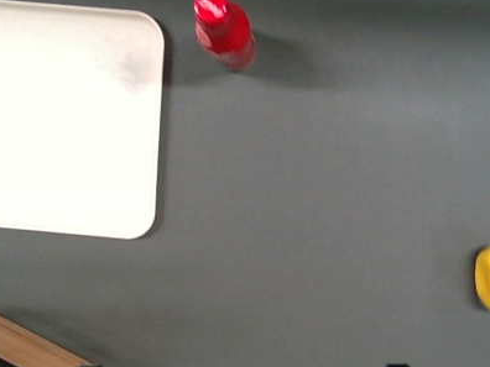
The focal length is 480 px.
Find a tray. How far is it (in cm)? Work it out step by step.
Pixel: (14, 110)
Opposite edges: (0, 226), (20, 3)
Size in the image = √((20 − 0)² + (226 − 3)²) = 224 px
True size ≈ 26.8 cm
Depth = focal length × true size / size in the image = 480 × 26.8 / 224 = 57.4 cm
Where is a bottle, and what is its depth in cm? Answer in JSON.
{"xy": [223, 31], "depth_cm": 40.6}
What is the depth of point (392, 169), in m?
0.58
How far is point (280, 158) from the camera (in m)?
0.58
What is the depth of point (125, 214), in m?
0.59
